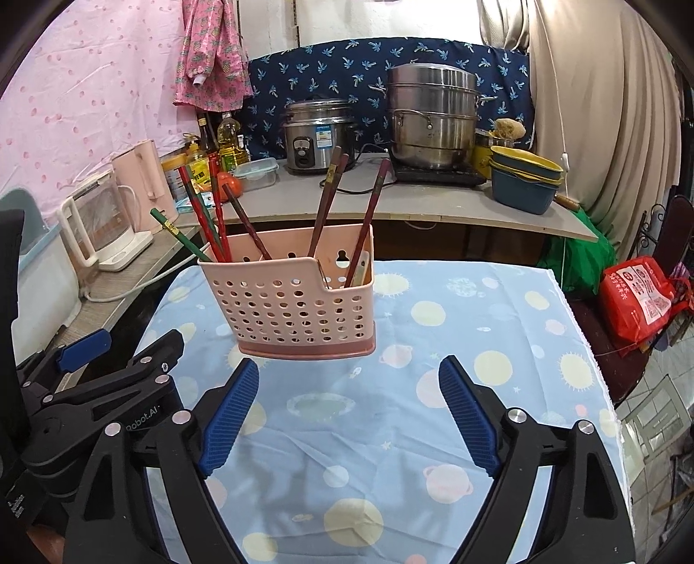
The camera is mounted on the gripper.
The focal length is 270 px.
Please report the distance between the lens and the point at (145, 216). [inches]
Around 20.6 inches.
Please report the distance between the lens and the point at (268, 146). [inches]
Around 43.0 inches.
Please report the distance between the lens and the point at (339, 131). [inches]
Around 29.9 inches.
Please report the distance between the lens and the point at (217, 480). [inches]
Around 8.1 inches.
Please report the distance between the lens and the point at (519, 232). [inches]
Around 26.2 inches.
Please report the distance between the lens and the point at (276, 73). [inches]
Around 32.0 inches.
